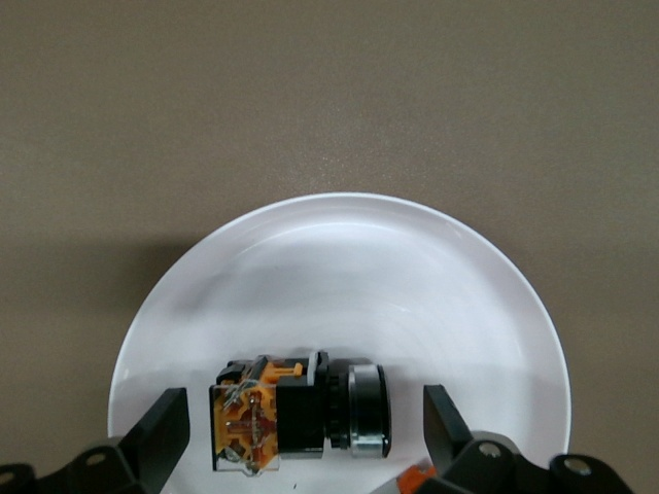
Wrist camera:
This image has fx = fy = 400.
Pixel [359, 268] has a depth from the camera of 168 millimetres.
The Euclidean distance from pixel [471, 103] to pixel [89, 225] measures 170 millimetres.
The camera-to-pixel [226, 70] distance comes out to 164 millimetres.
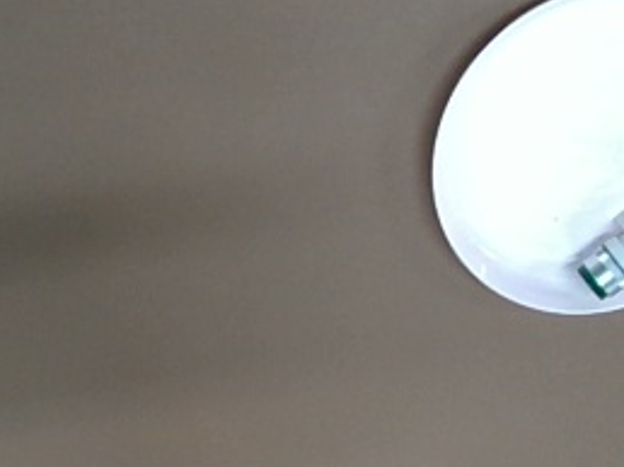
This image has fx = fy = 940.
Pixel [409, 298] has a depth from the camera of 561 millimetres.
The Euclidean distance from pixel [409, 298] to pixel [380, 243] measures 41 millimetres.
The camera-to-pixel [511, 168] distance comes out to 529 millimetres.
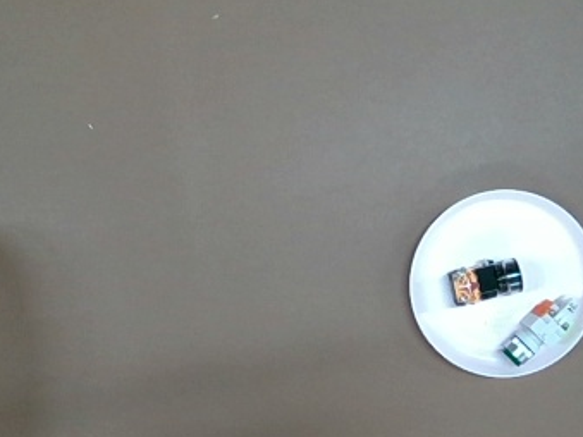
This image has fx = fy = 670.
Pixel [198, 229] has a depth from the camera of 681 millimetres.
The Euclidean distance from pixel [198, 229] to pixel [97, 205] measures 107 millimetres.
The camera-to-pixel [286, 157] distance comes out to 675 millimetres.
